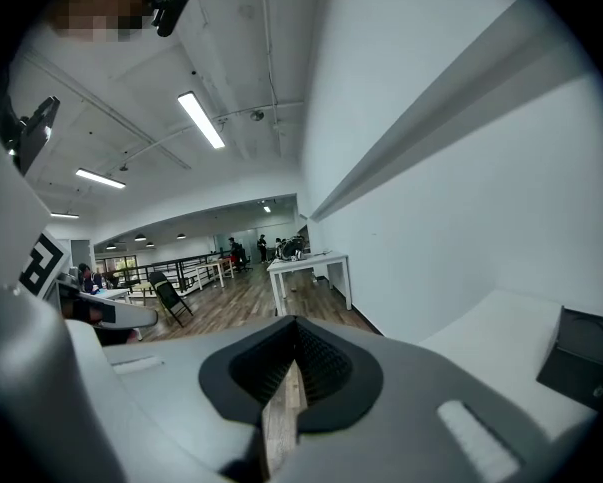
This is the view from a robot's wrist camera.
the spot at [185, 145] depth ... 2.45 meters
depth at the spot at [266, 121] ... 2.28 meters
3D dist the spot at [266, 121] to the spot at [250, 298] ... 3.48 meters
the spot at [250, 298] camera distance ... 2.98 meters
lens-to-spot at [262, 169] distance ... 3.51 meters
camera proximity the spot at [249, 210] vs the spot at [197, 178] ... the spot at [197, 178]
